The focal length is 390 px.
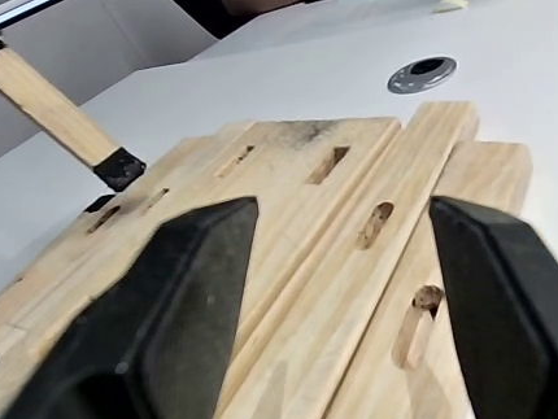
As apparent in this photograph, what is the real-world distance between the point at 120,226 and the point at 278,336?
0.571 feet

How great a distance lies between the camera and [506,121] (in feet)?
0.747

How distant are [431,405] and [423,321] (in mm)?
29

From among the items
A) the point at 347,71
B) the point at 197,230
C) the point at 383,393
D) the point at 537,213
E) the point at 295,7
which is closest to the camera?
the point at 197,230

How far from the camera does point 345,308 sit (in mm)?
152

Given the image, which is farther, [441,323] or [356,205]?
[356,205]

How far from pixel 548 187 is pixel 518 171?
24mm

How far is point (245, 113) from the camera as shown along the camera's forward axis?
0.432 metres

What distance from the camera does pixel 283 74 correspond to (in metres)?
0.479

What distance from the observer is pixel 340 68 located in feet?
1.385

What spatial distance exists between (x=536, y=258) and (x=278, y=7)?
3.053 feet

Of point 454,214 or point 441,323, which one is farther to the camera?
point 441,323

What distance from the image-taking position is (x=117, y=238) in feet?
0.899

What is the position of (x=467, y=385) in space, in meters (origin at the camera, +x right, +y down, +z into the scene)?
(0.038, 0.035, 0.076)

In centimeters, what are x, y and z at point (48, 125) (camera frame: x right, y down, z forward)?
(-14.2, -5.3, 26.5)

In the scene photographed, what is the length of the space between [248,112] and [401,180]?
270 millimetres

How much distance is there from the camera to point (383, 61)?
1.263 ft

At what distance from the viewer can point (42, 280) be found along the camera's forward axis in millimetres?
274

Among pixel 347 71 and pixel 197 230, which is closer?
pixel 197 230

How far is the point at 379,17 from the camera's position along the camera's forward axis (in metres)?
0.508

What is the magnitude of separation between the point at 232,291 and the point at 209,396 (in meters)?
0.020

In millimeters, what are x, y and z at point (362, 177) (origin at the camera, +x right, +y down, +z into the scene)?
(45, -17, 207)

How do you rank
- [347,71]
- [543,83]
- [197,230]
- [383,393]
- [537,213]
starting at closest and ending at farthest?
[197,230] → [383,393] → [537,213] → [543,83] → [347,71]
